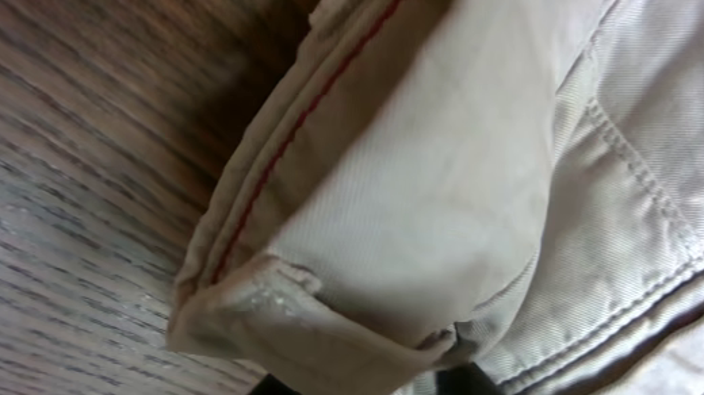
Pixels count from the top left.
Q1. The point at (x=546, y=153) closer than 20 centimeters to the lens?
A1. Yes

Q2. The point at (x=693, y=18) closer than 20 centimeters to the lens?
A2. Yes

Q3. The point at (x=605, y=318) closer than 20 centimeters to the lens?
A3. Yes

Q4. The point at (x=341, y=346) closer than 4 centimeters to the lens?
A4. No

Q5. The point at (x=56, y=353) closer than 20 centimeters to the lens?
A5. Yes

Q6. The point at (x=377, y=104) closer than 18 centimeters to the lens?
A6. Yes

